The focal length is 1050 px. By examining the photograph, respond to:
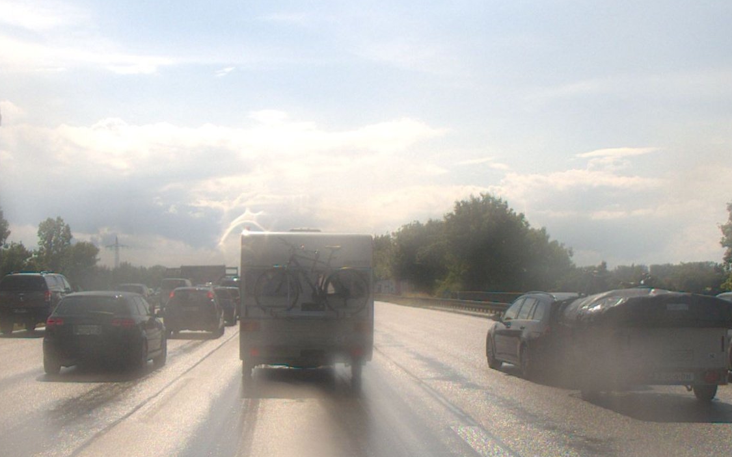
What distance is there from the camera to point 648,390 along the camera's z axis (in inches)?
532

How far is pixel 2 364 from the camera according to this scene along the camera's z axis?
766 inches

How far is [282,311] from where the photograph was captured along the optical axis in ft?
52.5

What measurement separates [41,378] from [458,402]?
697 cm

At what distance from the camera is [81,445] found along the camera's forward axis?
379 inches

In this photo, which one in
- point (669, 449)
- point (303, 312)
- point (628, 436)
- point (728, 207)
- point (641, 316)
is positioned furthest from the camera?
point (728, 207)

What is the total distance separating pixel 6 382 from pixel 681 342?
9.83 m

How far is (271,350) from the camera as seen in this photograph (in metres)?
16.4

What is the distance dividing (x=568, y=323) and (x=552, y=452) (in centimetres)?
654

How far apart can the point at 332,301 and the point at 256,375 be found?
165 cm

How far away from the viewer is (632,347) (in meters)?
13.6

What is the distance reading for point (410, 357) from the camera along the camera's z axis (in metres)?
23.0

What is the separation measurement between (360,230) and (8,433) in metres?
7.53

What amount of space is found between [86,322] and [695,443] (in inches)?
397

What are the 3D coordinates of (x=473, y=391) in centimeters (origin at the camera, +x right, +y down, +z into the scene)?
(157, 228, 1548)

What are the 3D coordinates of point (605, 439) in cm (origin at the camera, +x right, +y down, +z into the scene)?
(244, 207, 1094)

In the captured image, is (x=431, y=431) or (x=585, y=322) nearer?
(x=431, y=431)

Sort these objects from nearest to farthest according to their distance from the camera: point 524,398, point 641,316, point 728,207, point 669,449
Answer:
1. point 669,449
2. point 641,316
3. point 524,398
4. point 728,207

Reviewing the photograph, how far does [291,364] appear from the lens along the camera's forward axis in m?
16.5

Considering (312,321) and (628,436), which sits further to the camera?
(312,321)

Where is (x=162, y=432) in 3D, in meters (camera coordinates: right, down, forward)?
(-2.11, 2.02, 10.71)

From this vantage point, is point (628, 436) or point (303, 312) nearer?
point (628, 436)

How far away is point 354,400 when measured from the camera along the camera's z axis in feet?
54.2
